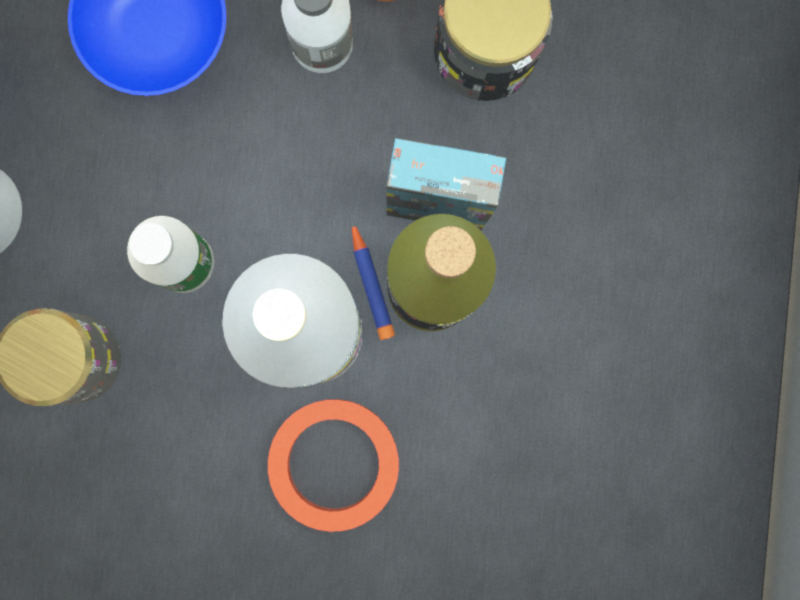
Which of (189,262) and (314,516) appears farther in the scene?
(314,516)

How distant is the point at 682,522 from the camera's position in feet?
3.337

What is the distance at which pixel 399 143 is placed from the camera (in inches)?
34.28

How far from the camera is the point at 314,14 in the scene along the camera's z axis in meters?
0.908

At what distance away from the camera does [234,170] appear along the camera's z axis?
3.382ft

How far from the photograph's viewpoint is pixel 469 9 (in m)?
0.919

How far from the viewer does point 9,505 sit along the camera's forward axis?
39.81 inches

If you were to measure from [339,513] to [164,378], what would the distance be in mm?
188

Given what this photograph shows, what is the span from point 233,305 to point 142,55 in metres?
0.352

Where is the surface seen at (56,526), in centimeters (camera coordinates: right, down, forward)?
(-28.9, 19.0, 101.1)

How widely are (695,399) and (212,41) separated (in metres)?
0.510

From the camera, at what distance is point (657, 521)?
101.7 cm

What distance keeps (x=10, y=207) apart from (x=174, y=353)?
181 mm

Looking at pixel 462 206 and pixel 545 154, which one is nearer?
pixel 462 206

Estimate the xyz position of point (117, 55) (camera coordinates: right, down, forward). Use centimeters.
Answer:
(-24.2, -20.9, 102.9)

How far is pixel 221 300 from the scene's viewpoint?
102.4 cm

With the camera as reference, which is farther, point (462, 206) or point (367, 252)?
point (367, 252)

